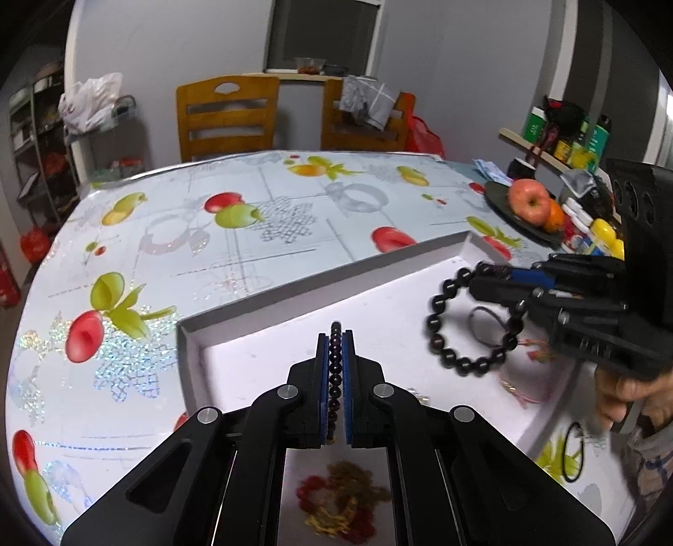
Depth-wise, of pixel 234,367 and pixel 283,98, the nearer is pixel 234,367.
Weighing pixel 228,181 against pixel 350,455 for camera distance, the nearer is pixel 350,455.
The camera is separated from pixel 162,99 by 70 centimeters.
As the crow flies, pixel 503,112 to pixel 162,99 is 144 centimeters.
